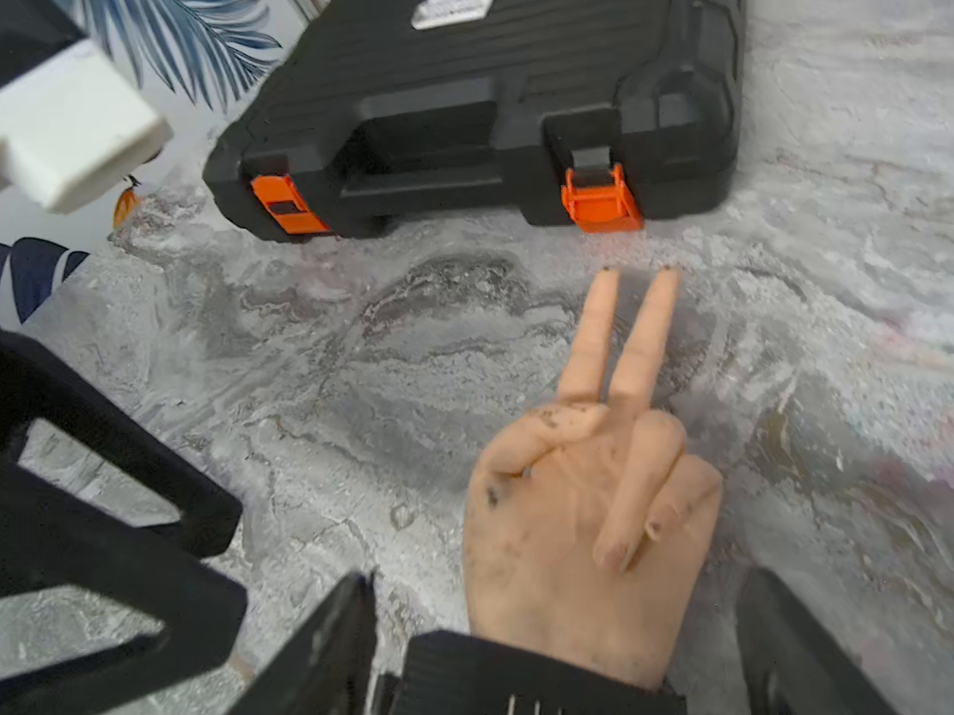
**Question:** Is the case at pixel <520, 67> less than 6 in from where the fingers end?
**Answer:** no

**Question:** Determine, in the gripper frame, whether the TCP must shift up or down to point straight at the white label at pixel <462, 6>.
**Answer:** Move the gripper up.

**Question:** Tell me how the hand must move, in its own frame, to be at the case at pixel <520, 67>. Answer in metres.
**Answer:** It's 0.027 m to the left, 0.038 m up and 0.299 m forward.

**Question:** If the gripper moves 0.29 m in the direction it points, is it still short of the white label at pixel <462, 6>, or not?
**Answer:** yes

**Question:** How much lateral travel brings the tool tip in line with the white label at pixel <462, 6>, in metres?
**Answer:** It's 0.075 m to the left.

